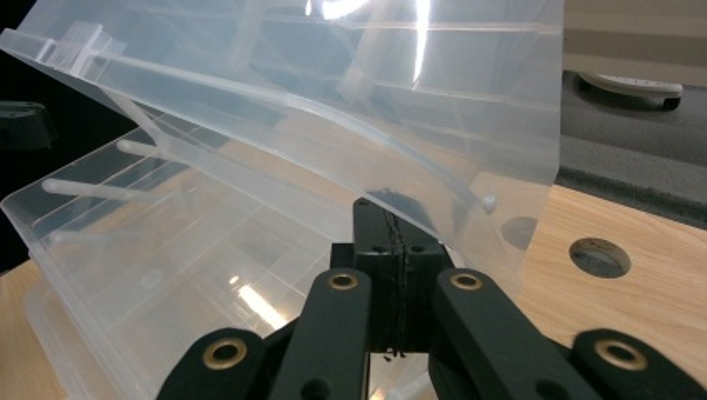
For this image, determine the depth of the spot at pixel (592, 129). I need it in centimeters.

146.6

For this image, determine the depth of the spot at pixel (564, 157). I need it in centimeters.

136.8

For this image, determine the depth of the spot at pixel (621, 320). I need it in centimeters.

29.5

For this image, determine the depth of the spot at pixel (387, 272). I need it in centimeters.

8.3

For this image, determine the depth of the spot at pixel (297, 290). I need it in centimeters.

34.2

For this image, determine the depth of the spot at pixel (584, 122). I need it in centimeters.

150.7

